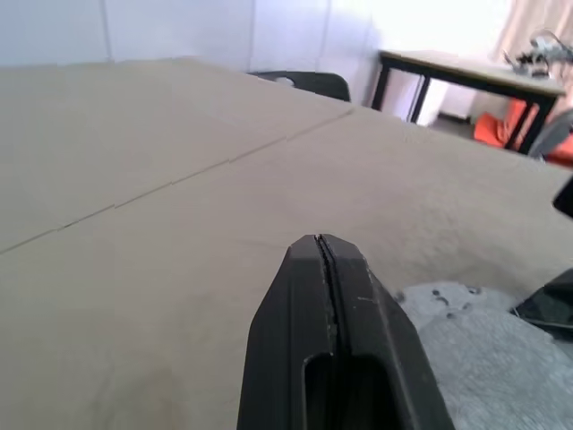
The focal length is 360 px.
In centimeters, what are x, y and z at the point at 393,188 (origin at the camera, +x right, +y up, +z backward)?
(9.2, 2.4, -30.5)

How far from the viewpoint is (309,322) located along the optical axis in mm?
63

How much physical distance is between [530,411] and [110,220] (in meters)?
0.213

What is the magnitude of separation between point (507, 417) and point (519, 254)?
168 mm

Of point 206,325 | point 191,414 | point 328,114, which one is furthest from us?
point 328,114

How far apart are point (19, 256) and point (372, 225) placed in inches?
8.14

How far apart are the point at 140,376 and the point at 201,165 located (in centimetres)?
19.8

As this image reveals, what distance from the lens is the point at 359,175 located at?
32.0 cm

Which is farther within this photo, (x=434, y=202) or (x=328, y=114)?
(x=328, y=114)

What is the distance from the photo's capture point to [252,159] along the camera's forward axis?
315 mm

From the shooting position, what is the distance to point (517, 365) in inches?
4.78

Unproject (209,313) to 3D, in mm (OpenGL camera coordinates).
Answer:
(-34, -42, -154)

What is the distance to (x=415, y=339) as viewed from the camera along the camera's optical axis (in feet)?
0.213

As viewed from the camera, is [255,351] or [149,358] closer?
[255,351]

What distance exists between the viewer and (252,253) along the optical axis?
0.649 feet

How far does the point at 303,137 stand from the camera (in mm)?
385

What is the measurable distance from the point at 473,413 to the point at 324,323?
7.9 centimetres

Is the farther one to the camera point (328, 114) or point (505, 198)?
point (328, 114)

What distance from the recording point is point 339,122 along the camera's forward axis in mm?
462

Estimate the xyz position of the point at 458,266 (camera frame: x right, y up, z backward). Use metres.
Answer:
(0.107, -0.031, -0.220)

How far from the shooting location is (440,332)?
132 millimetres

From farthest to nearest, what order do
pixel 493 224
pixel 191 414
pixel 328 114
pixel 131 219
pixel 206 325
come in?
pixel 328 114 > pixel 493 224 > pixel 131 219 > pixel 206 325 > pixel 191 414
